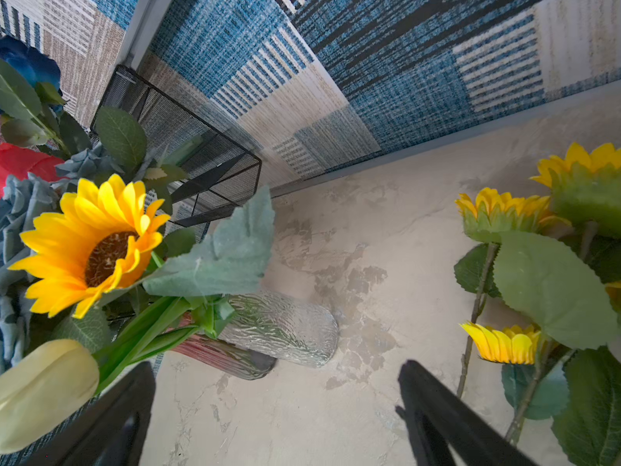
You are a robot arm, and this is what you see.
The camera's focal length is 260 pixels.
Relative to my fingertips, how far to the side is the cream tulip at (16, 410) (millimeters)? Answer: 106 left
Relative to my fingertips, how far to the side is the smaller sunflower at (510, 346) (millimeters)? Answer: 192 right
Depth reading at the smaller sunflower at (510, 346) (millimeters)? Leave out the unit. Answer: 217
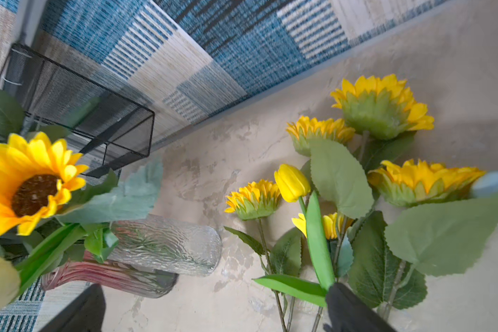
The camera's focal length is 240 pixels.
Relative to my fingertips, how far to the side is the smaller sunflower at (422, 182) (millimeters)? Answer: 180 right
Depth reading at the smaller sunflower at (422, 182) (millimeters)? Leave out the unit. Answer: 208
